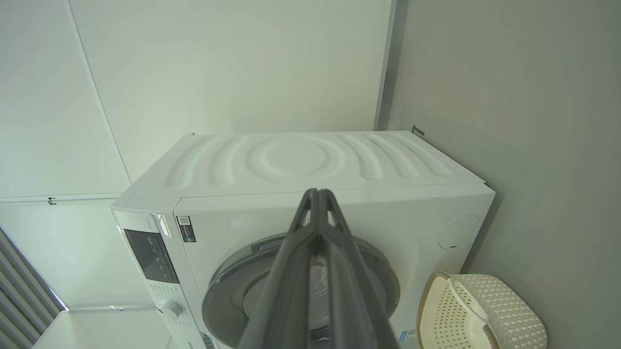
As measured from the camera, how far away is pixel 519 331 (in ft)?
1.286

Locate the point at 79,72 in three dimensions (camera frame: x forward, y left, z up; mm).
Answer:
(809, 799, 348)

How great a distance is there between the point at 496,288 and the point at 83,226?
5.028ft

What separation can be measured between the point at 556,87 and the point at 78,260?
1.828 metres

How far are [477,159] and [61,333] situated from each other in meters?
2.000

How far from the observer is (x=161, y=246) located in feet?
1.436

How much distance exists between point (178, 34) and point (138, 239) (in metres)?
0.703

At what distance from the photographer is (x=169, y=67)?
83.4cm

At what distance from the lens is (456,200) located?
0.477 m

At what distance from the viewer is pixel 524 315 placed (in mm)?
416

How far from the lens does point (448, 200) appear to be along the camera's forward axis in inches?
18.60

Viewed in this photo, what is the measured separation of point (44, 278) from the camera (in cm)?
116.9

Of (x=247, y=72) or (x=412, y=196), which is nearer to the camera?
(x=412, y=196)

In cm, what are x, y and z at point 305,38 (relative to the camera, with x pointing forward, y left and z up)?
(83.8, 0.8, 47.0)

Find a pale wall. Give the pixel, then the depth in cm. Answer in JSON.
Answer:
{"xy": [194, 63], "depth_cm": 83.8}

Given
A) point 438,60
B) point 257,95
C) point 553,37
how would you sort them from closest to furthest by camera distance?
point 553,37 → point 438,60 → point 257,95

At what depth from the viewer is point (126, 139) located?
924 millimetres
